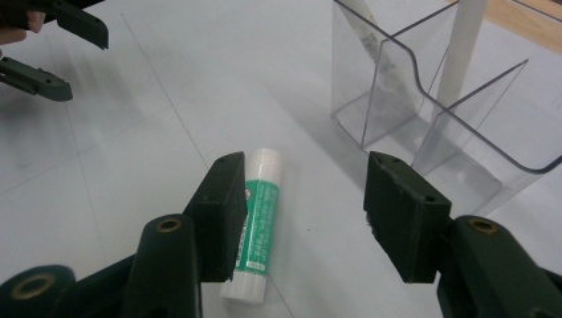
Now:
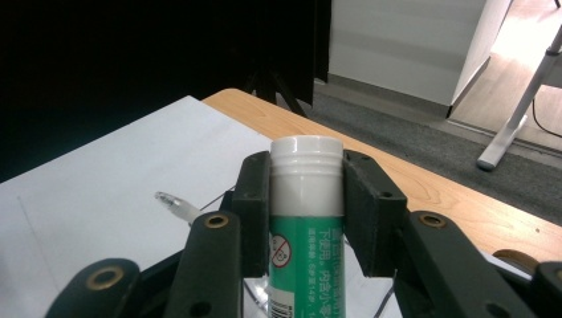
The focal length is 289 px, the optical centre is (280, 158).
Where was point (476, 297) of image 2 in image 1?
on the gripper
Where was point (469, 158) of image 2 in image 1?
out of view
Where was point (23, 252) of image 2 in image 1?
[132, 60]
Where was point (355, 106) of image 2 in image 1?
out of view
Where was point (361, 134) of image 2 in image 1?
hidden
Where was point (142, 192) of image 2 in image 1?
[243, 18]
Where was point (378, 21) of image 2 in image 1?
out of view
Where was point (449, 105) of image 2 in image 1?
out of view
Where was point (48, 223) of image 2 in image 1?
[151, 38]
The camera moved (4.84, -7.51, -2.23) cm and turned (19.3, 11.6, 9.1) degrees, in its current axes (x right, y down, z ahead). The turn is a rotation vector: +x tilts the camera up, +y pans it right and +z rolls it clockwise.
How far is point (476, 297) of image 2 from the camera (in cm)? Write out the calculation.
In image 1: it moves with the camera, so can't triangulate
Depth by eye ≈ 4.7 cm
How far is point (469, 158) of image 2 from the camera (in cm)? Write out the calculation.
In image 1: out of view, so can't triangulate
Depth by eye ≈ 130.0 cm
